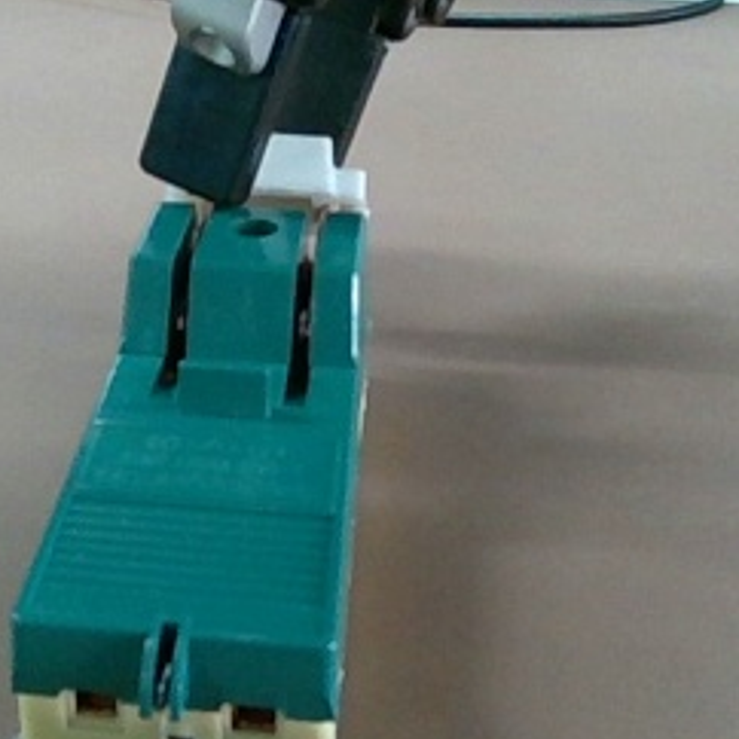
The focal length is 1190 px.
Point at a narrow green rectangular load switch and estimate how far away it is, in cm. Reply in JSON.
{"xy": [181, 618], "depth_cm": 15.6}
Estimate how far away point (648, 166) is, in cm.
38.4
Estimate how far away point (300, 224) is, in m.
0.220
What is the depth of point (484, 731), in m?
0.176
